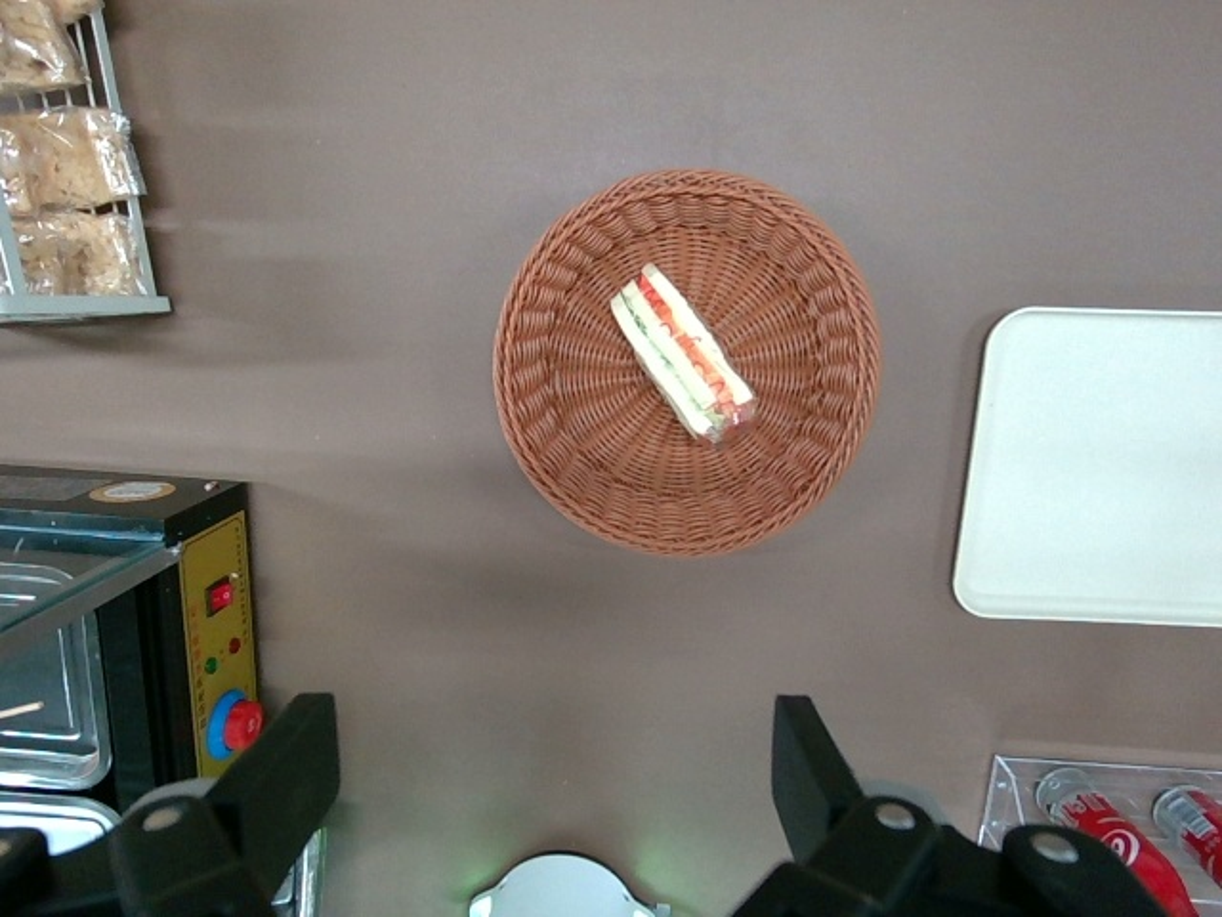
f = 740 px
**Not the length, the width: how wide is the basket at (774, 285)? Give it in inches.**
11.4 in

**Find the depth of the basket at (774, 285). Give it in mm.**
585 mm

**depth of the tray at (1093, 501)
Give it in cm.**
62.1 cm

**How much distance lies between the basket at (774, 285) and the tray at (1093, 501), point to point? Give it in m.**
0.328 m

